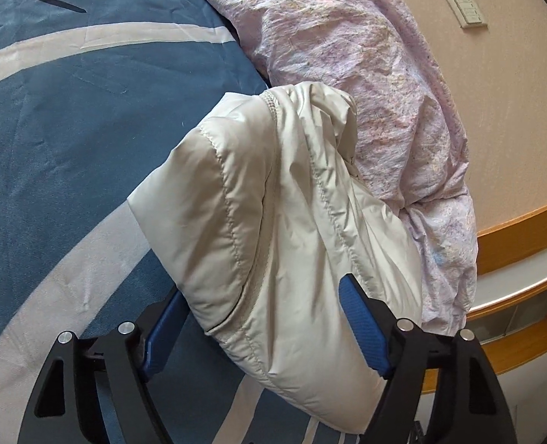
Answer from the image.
camera range to the crumpled lilac duvet at (362,64) = 241 mm
depth of the cream padded jacket at (287,220) = 121 mm
nearest to cam (pixel (436,157)|pixel (168,345)) = pixel (168,345)
line length the crumpled lilac duvet at (362,64) to pixel (153,186) = 299 mm
measured distance the cream padded jacket at (287,220) to pixel (289,319) = 50 mm
distance between pixel (436,157) and pixel (79,302) = 472 mm
